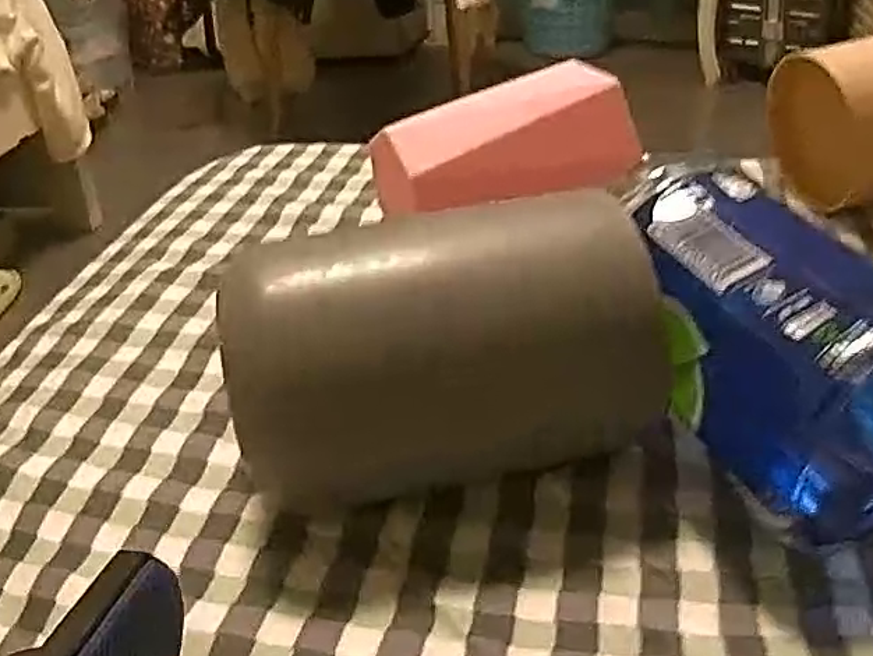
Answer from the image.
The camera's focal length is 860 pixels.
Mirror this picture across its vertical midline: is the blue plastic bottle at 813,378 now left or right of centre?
Left.
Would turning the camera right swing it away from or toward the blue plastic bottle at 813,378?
Toward.
